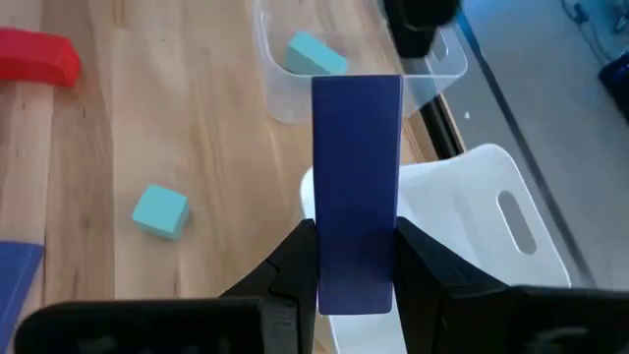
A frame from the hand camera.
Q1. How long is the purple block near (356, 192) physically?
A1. Somewhere around 7.6 centimetres.

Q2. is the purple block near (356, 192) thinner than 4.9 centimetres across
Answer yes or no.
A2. Yes

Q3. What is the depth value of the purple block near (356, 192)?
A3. The purple block near (356, 192) sits about 9.5 centimetres away.

